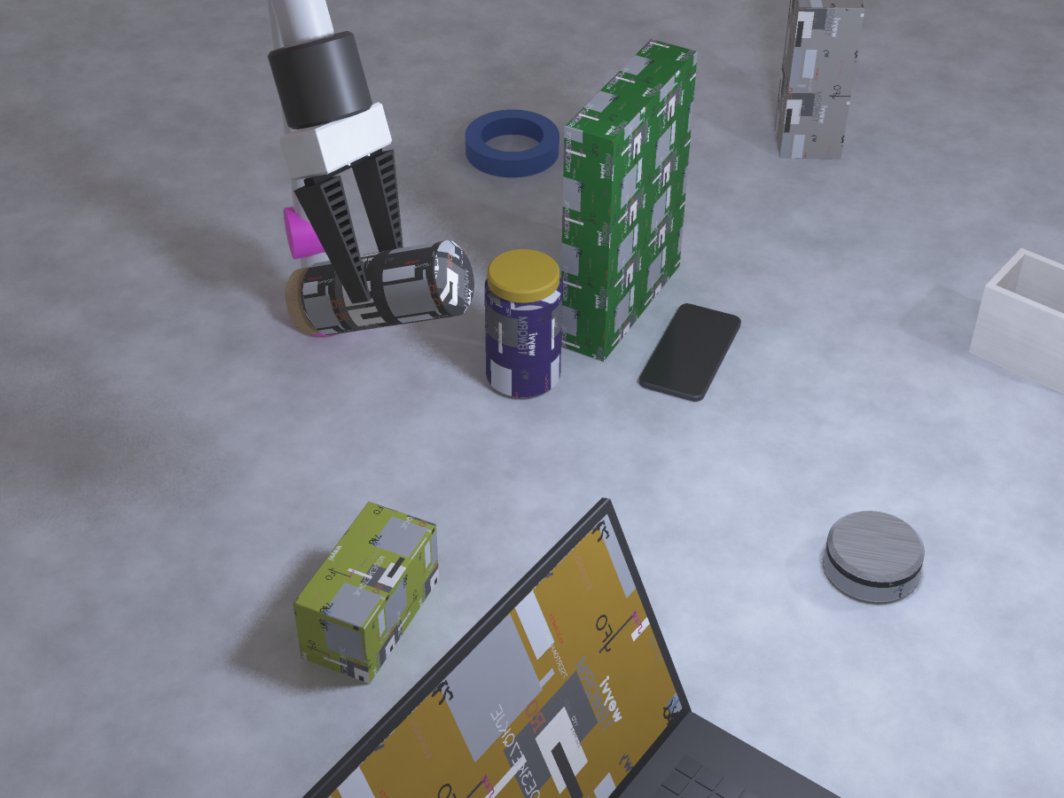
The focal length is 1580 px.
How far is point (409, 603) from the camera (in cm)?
134.6
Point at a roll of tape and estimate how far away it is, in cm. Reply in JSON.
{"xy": [512, 160], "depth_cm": 186.0}
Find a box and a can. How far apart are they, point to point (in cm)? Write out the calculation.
Box: at (367, 591), depth ≈ 129.5 cm
Can: at (873, 556), depth ≈ 137.7 cm
Gap across the image ≈ 43.4 cm
Depth gap = 137.7 − 129.5 = 8.2 cm
Distance = √(gap across the image² + depth gap²) = √(43.4² + 8.2²) = 44.2 cm
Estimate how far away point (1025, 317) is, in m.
1.571
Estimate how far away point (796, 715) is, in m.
1.292
